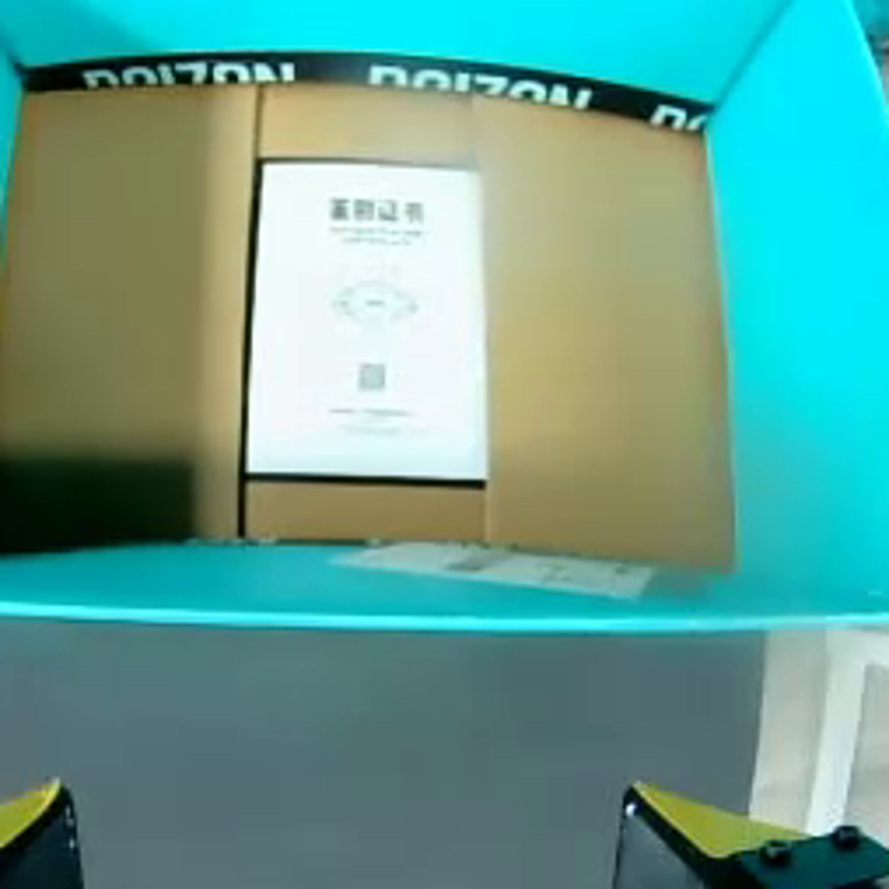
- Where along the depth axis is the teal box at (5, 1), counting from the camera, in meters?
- 0.255 m
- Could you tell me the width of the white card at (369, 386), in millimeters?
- 113 mm
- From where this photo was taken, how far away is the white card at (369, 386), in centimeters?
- 34.8 cm
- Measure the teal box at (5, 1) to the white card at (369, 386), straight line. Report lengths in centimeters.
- 27.3 cm
